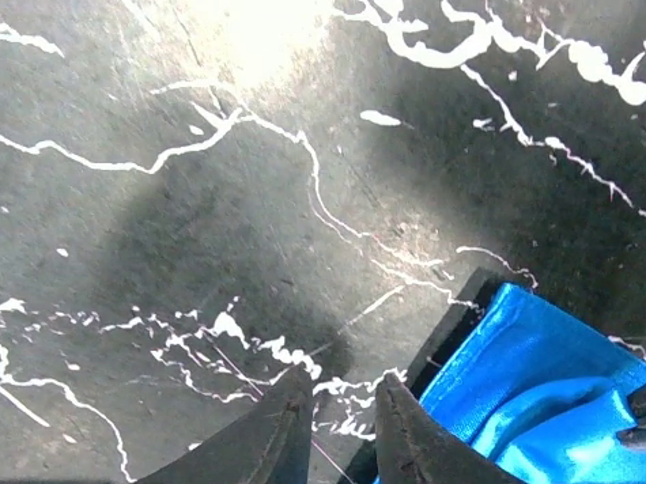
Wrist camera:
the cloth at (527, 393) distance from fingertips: 6 centimetres.
